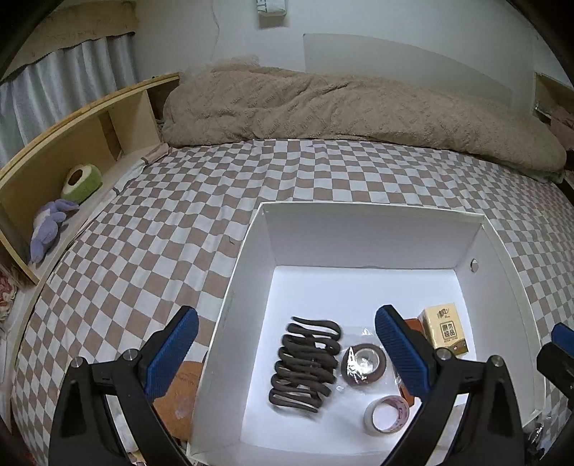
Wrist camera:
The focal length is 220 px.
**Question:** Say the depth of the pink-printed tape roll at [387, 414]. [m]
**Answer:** 0.16 m

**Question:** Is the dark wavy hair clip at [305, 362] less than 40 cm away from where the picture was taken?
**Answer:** yes

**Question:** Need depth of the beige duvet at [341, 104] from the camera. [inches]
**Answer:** 24 in

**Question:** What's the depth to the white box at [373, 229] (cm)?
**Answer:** 25 cm

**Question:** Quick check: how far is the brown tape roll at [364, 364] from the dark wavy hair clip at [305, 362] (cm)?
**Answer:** 6 cm

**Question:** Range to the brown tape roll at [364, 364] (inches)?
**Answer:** 8 in

